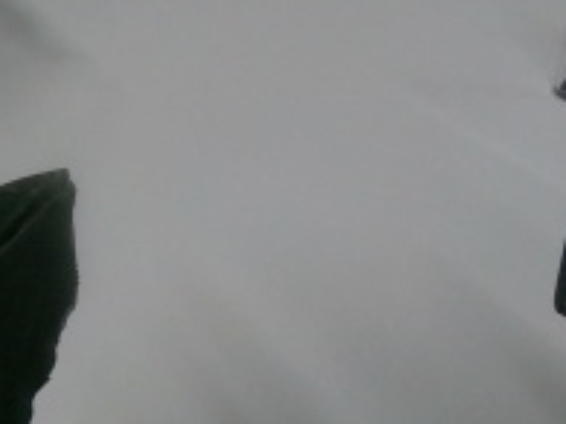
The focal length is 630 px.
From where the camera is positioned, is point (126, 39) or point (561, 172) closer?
point (561, 172)

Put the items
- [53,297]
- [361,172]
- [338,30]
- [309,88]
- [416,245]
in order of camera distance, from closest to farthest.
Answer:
[53,297]
[416,245]
[361,172]
[309,88]
[338,30]

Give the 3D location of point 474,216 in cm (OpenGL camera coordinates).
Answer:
(6.7, -0.1, -22.6)

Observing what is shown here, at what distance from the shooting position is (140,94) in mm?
293

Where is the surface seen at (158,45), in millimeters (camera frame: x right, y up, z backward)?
(-65, 87, -321)

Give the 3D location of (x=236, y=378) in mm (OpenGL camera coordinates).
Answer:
(-14, -50, -190)

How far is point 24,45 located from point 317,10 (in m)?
0.160

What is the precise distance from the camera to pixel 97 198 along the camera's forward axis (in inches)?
9.76

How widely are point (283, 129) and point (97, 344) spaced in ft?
0.384

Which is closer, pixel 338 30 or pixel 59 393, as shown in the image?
pixel 59 393

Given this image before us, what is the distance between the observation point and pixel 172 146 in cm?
26.5

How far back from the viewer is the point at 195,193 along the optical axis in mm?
245

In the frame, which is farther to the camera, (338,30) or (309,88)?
(338,30)

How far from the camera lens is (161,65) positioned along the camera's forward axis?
30.8 cm

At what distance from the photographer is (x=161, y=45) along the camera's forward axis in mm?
321

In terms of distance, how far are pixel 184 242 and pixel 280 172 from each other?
4.8cm

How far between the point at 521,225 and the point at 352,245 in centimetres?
5.8

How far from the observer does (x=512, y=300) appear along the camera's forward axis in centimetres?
20.1

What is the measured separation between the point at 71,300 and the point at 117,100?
21.5 cm

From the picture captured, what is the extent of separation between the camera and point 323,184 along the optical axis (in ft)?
0.795

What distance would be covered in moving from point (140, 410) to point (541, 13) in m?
0.261

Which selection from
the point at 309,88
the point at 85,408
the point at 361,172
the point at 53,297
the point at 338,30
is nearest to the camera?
the point at 53,297

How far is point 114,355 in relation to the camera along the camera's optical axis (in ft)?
0.653
